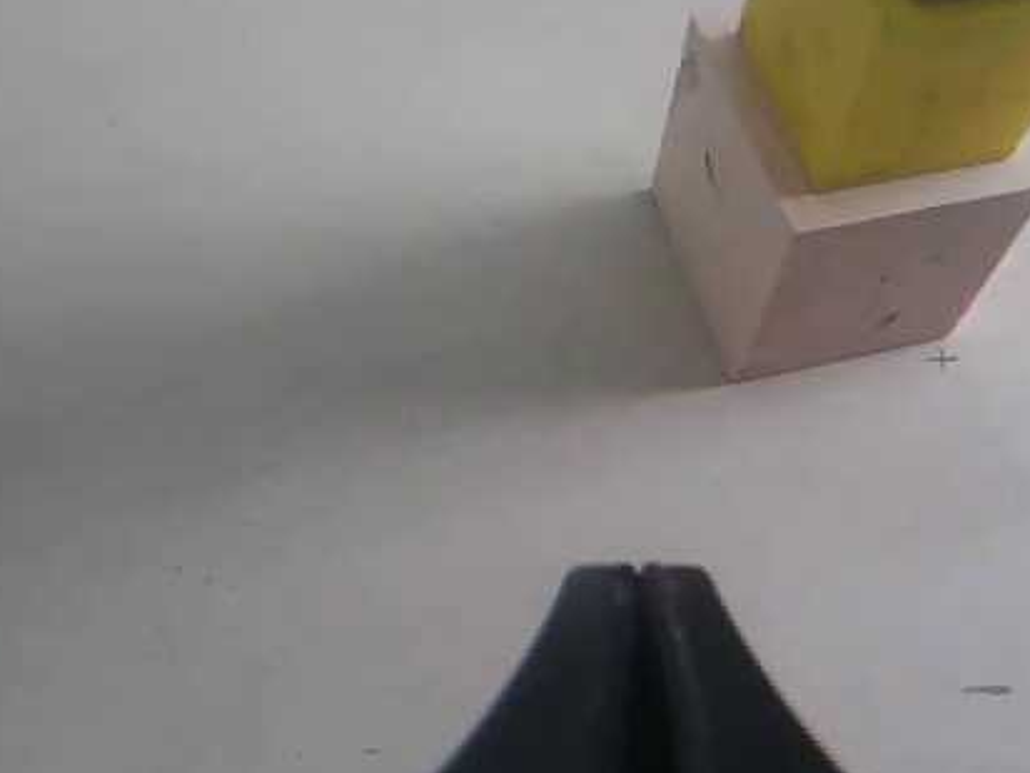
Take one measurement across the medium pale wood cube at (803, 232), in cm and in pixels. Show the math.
Physical size ≈ 10.7 cm
Endpoints: (659, 158), (960, 313)
Size in the image = √((960 − 659)² + (313 − 158)²) = 339 px
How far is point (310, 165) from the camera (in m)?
0.399
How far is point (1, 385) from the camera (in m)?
0.340
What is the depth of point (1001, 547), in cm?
36.1
